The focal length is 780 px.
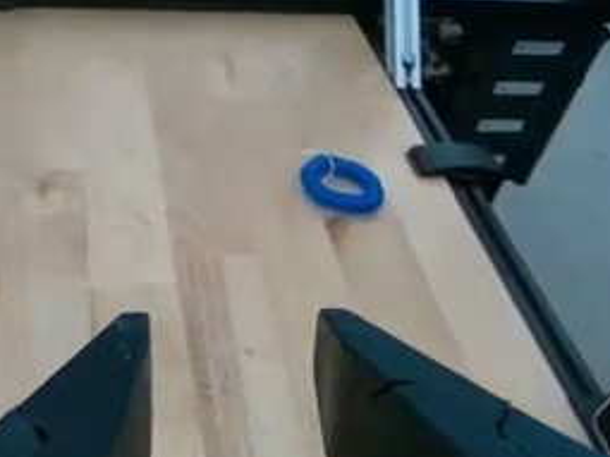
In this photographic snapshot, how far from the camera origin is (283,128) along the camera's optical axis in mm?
539

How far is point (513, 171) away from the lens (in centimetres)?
83.6

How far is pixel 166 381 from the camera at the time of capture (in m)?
0.368

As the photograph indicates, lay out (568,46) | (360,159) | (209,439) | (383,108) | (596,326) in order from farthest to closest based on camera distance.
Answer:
1. (596,326)
2. (568,46)
3. (383,108)
4. (360,159)
5. (209,439)

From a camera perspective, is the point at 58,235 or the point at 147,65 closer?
the point at 58,235

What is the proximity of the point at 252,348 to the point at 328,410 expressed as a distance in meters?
0.297

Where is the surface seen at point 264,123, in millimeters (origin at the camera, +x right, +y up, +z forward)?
(-30, 73, 540)

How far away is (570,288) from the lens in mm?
1782

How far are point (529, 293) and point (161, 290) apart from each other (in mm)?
208

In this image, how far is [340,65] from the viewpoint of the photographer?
614mm

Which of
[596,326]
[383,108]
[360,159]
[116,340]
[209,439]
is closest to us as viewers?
[116,340]

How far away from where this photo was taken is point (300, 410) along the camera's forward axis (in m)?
0.374

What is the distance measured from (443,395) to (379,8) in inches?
24.29

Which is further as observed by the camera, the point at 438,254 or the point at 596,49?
the point at 596,49

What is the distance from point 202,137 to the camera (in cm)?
51.2

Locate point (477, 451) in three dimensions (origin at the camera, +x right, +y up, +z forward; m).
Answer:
(0.014, -0.019, 0.070)

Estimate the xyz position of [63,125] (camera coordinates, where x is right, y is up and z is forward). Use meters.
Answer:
(-0.160, 0.068, 0.493)

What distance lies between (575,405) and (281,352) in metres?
0.146

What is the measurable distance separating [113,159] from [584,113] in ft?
6.825

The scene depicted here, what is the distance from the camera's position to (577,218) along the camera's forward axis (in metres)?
1.970

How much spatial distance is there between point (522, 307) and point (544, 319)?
0.48 inches

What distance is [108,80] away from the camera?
0.541 m

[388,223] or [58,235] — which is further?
[388,223]
